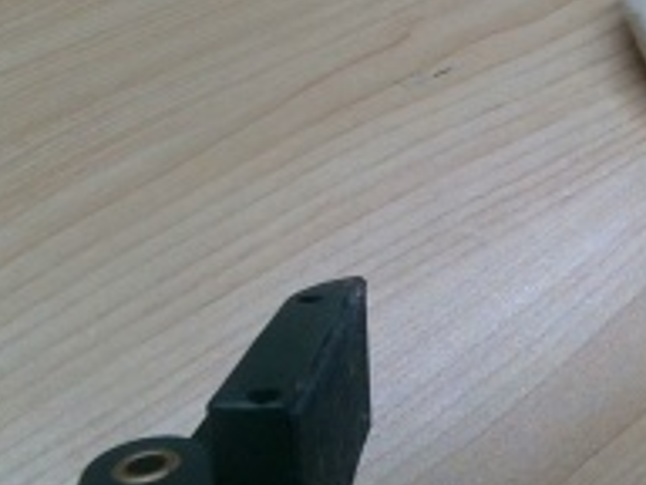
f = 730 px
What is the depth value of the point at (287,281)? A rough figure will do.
7 inches
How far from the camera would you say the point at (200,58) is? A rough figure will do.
9 inches
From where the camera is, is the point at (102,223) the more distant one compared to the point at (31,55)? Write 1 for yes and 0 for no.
0
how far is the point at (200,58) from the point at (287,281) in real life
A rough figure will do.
4 inches
